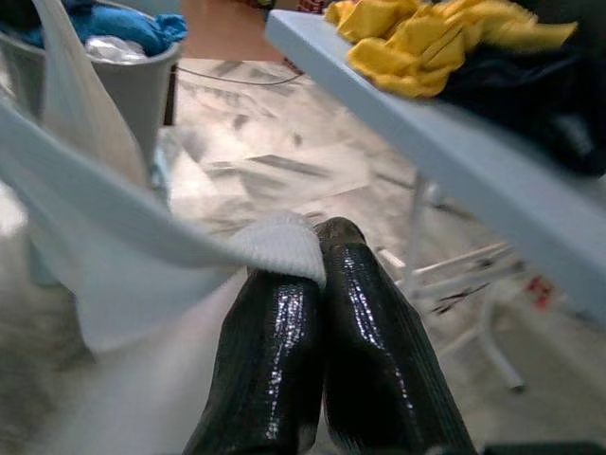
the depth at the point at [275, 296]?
6.2 centimetres
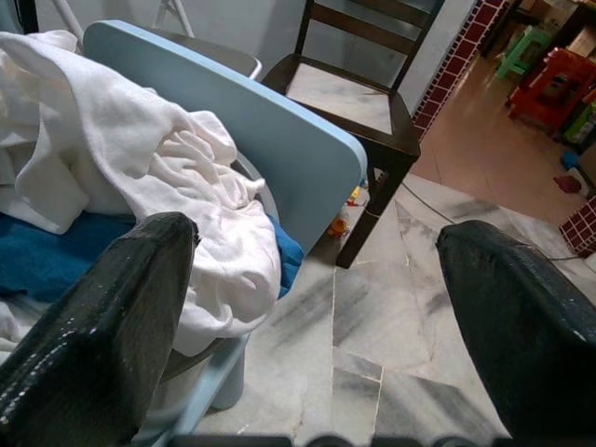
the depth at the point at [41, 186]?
20.5 centimetres
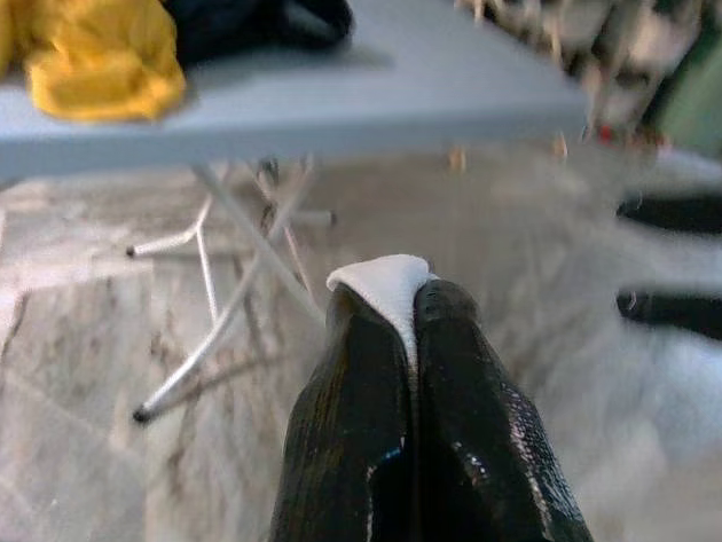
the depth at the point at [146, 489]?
85.6 centimetres
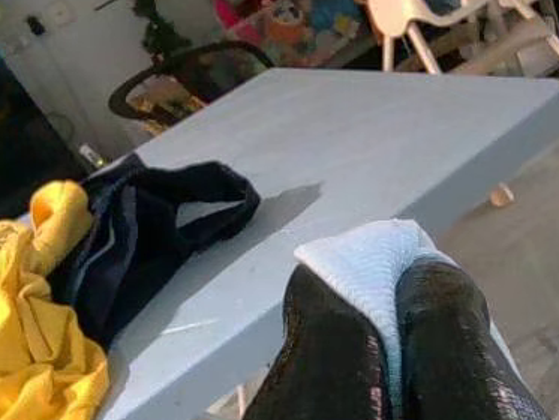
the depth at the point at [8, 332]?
50.3 centimetres
